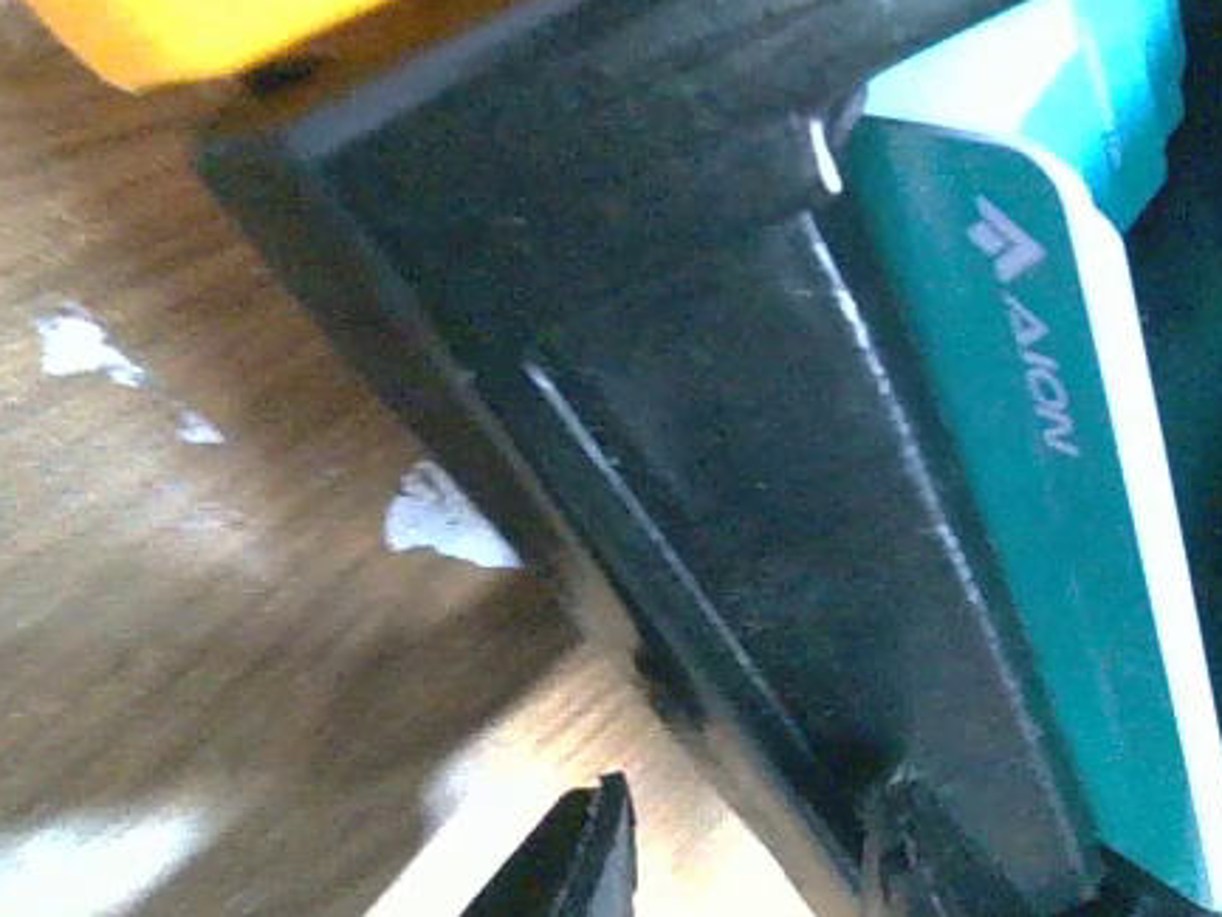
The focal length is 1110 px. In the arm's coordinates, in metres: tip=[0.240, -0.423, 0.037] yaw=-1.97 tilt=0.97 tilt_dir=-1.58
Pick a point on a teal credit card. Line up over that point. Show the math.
Teal credit card: at (1006, 263)
Spot straight below the gripper: (744, 854)
Gap right in the picture: about -0.016 m (measured parallel to the ground, though from here the point appears right of the landing spot)
Gap up in the picture: about 0.049 m
Picture right, in the arm's axes = (cos(yaw), sin(yaw)) = (cos(-1.97), sin(-1.97)) = (-0.389, -0.921)
Picture up, in the arm's axes = (-sin(yaw), cos(yaw)) = (0.921, -0.389)
Move = gap right * picture right + gap up * picture up = -0.016 * (-0.389, -0.921) + 0.049 * (0.921, -0.389) = (0.051, -0.004) m
Target = tip + move = (0.240, -0.423) + (0.051, -0.004) = (0.291, -0.427) m
Distance to move = sqrt(0.051^2 + (-0.004)^2) = 0.051 m
Already lined up (within 0.02 m)? 0.051 >= 0.02, so no
